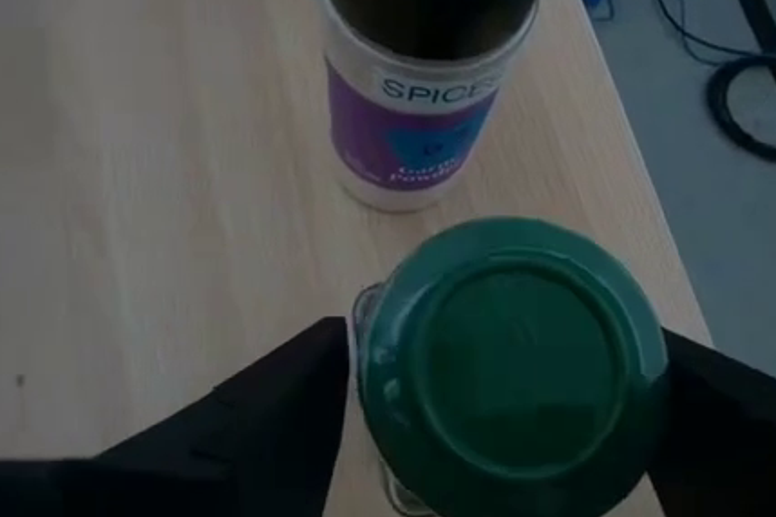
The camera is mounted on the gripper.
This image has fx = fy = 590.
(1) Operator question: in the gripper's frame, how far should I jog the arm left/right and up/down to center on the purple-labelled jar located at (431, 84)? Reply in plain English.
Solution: Go 1.0cm to the left and 4.3cm up.
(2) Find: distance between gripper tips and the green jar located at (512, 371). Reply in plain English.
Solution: I'd put it at 2.9cm.
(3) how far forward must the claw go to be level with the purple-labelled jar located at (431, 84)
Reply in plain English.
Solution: Approx. 3.4cm.
